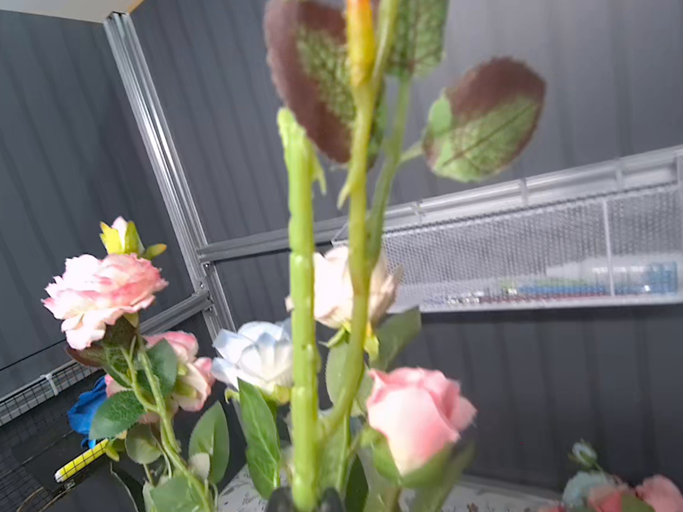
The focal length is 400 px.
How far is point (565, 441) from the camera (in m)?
0.625
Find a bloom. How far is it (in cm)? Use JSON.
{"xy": [421, 412], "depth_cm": 20.4}
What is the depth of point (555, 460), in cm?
64.5
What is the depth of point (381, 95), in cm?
7.5
